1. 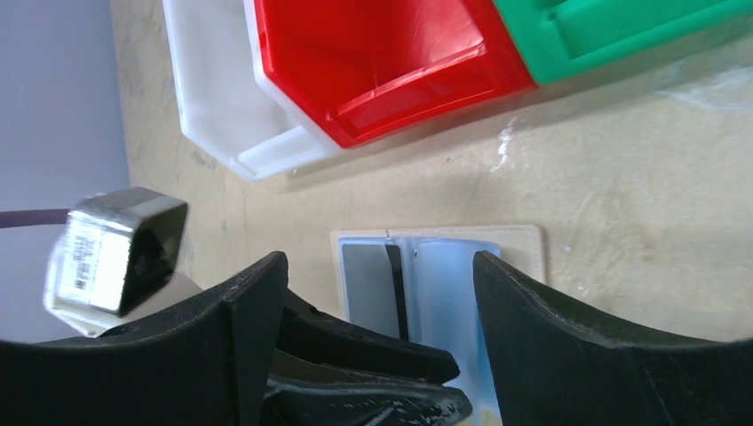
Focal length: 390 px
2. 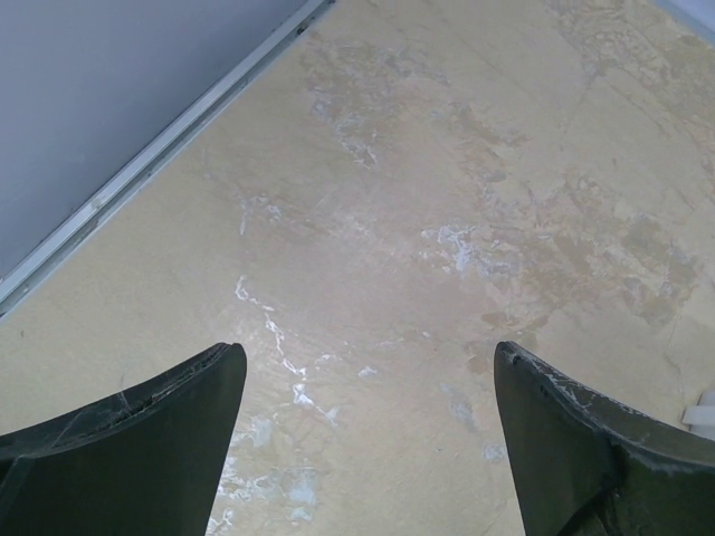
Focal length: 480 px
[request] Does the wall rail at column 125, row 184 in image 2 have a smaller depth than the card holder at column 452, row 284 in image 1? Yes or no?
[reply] No.
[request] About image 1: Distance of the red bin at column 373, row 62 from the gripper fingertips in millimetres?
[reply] Approx. 149 millimeters.
